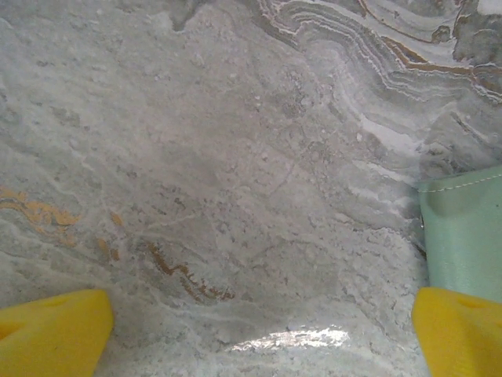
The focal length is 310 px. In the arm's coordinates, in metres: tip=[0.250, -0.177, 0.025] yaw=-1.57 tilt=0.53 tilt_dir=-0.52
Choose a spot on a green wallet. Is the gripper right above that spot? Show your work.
Green wallet: at (460, 206)
Spot straight below the gripper: (248, 291)
Error right in the image ≈ 0.075 m
Error up in the image ≈ 0.029 m
Image right, in the arm's axes = (cos(yaw), sin(yaw)) = (cos(-1.57), sin(-1.57)) = (0.001, -1.000)
Image up, in the arm's axes = (-sin(yaw), cos(yaw)) = (1.000, 0.001)
Move = error right × image right + error up × image up = 0.075 × (0.001, -1.000) + 0.029 × (1.000, 0.001) = (0.029, -0.075) m
Goal = tip + move = (0.250, -0.177) + (0.029, -0.075) = (0.279, -0.252) m
Length of the move = √(0.029² + (-0.075)²) = 0.080 m
Lined up (within 0.02 m)? 0.080 ≥ 0.02, so no
